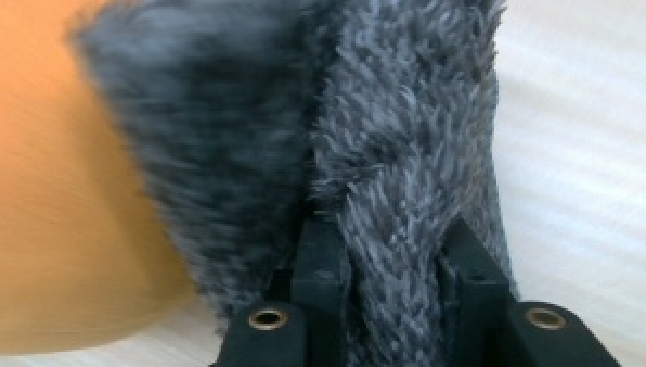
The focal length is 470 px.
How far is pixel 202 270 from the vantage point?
0.293 ft

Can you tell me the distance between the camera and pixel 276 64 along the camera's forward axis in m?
0.076

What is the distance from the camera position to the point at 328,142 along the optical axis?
0.084 metres

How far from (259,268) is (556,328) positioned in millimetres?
52

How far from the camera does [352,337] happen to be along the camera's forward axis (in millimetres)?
79

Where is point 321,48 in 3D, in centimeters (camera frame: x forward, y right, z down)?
(8.1, 0.0, -2.2)

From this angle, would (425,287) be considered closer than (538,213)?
Yes

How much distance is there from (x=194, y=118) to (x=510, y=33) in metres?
0.156

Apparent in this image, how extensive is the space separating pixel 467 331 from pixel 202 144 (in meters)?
0.051

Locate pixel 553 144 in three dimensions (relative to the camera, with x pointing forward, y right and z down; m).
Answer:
(0.168, 0.083, -0.014)

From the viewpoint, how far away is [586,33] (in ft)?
0.607

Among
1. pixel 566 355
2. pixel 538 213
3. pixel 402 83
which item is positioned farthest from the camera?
pixel 538 213

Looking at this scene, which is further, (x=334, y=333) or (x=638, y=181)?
(x=638, y=181)

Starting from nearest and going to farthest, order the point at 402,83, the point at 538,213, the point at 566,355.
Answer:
the point at 566,355 < the point at 402,83 < the point at 538,213

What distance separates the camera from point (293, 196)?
8.8 cm

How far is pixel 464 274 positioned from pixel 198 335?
10.4 centimetres

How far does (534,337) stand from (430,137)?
36 mm

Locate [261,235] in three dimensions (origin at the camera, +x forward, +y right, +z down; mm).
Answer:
(88, -11, 10)

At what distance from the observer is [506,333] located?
0.067 metres

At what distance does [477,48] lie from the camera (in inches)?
3.35

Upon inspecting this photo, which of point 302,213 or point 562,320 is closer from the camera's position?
point 562,320

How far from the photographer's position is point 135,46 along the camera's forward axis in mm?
66
